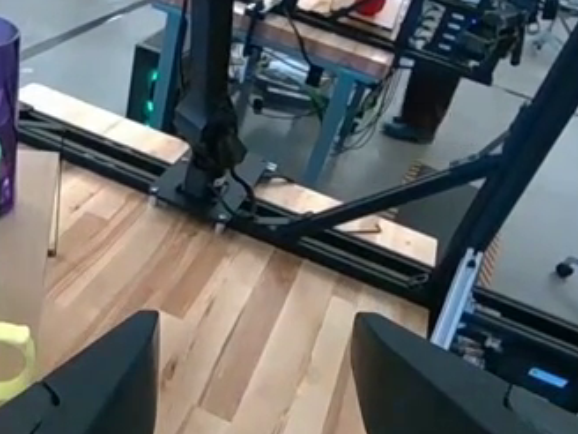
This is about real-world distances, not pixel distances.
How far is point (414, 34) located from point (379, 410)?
6.031 feet

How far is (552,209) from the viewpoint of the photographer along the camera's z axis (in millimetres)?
3262

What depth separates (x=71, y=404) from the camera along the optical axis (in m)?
0.06

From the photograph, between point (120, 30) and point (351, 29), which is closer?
point (351, 29)

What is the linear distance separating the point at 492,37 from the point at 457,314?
127.2cm

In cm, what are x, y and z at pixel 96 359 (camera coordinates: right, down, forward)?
(-2.8, 2.0, 7.9)

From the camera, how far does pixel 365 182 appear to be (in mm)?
2794

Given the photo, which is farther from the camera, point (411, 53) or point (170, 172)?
point (411, 53)

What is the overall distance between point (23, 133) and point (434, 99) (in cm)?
281.5

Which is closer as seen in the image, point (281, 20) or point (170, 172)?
point (170, 172)

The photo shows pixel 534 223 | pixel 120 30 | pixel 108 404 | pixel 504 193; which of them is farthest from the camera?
pixel 120 30

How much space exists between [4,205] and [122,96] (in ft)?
8.47

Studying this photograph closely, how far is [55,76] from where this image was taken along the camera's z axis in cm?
287.9

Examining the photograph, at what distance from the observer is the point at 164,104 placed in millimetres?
1903

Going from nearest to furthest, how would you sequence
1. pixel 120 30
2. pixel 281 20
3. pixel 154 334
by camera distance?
1. pixel 154 334
2. pixel 281 20
3. pixel 120 30

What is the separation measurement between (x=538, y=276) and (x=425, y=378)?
2.82 meters

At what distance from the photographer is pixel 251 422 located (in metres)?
0.57

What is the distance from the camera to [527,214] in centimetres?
314.6

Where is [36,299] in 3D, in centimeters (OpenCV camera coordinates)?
(-19.7, 6.4, 42.1)

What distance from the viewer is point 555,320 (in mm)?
830

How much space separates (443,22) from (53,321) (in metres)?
1.55

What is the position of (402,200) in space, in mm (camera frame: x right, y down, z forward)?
(142, -21, 755)

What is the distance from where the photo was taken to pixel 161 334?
2.068 ft
